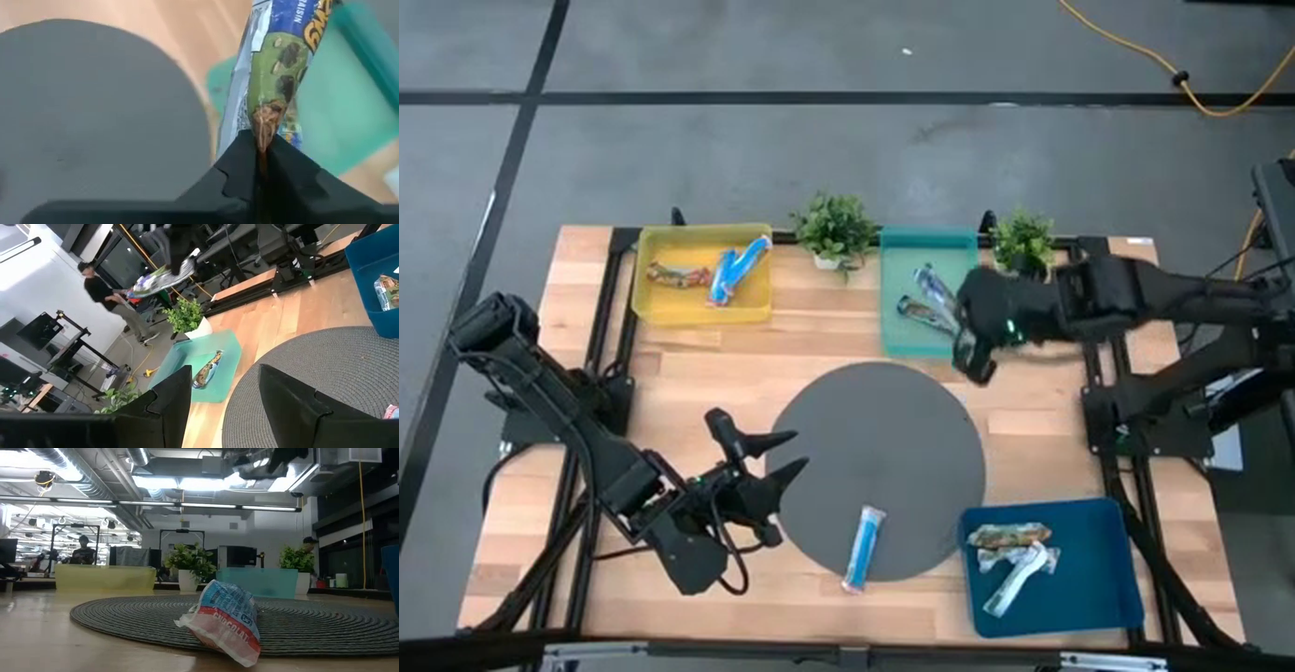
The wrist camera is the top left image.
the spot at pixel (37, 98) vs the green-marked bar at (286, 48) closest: green-marked bar at (286, 48)
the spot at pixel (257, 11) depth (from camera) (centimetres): 10.1
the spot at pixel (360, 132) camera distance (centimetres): 39.6
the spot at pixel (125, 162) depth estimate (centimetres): 37.4
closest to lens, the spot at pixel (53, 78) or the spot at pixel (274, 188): spot at pixel (274, 188)
